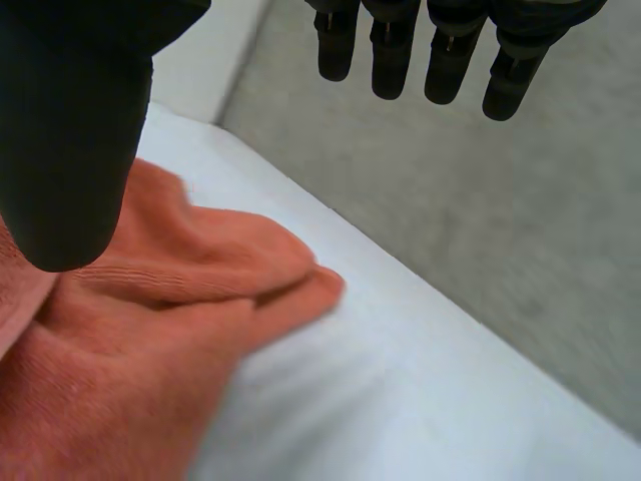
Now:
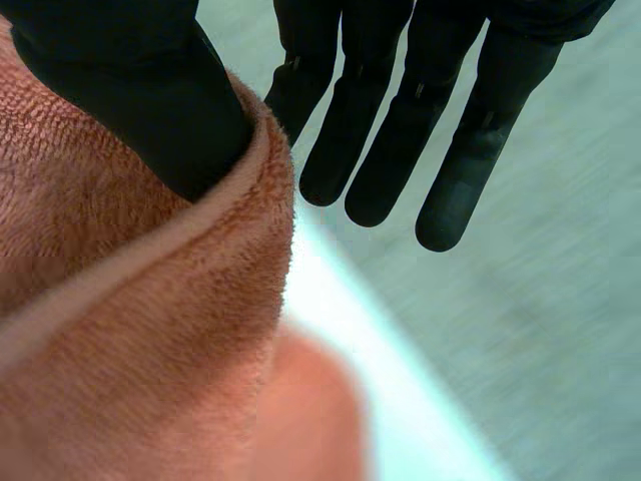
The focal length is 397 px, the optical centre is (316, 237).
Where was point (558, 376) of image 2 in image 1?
out of view
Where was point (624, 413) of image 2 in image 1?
out of view
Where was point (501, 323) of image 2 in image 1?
out of view
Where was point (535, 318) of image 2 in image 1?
out of view
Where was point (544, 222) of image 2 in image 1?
out of view
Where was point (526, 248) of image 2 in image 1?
out of view
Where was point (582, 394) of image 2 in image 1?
out of view
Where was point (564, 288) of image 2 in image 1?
out of view
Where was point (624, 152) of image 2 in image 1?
out of view
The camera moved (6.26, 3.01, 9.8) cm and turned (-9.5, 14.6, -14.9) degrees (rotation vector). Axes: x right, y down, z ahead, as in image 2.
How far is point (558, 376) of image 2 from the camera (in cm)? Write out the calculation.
Match in image 1: out of view, so can't triangulate
Estimated depth ≈ 51.8 cm
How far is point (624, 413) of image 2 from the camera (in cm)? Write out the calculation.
Match in image 1: out of view, so can't triangulate
Estimated depth ≈ 49.6 cm
